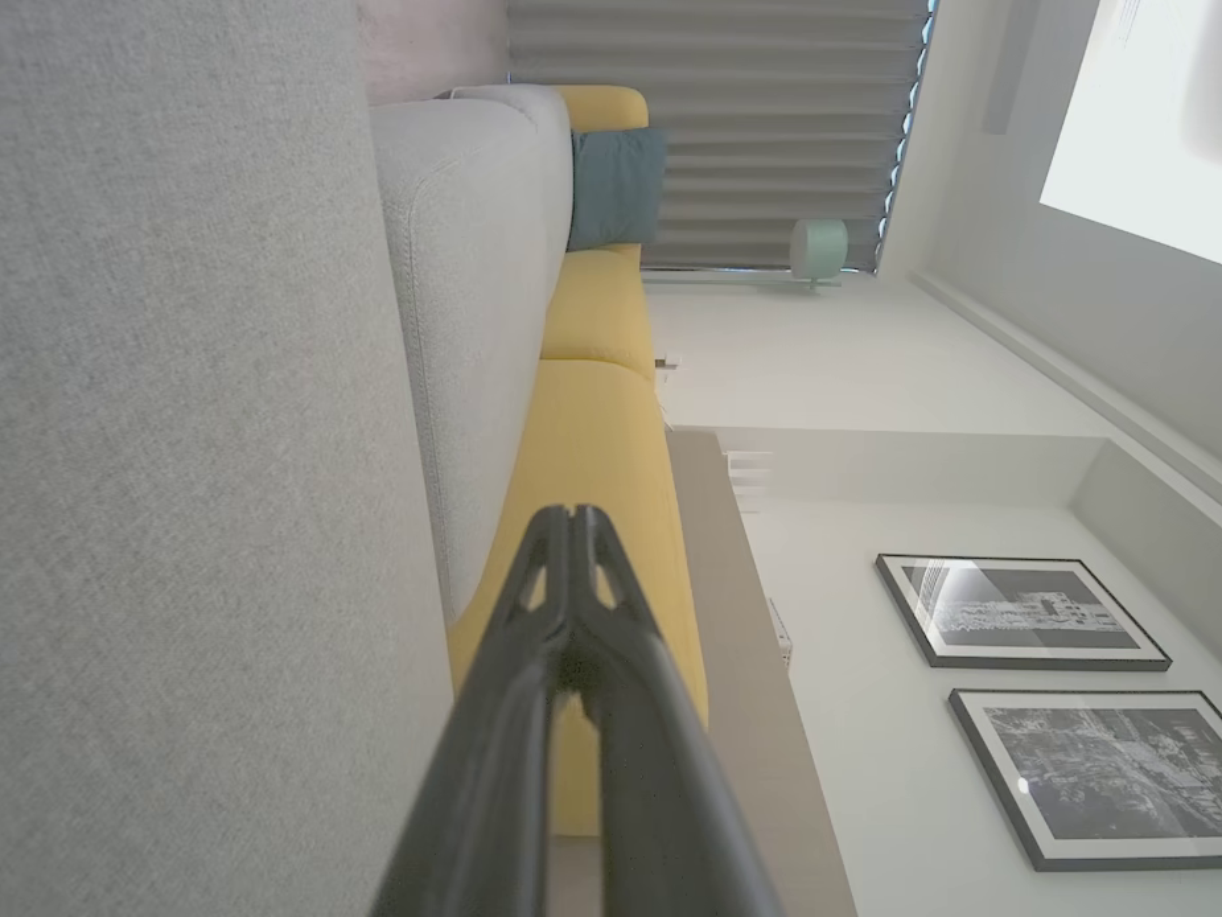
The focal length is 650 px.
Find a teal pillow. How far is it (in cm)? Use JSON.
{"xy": [616, 155], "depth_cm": 257.8}
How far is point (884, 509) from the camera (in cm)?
220.6
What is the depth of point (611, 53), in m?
3.219
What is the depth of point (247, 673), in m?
0.228
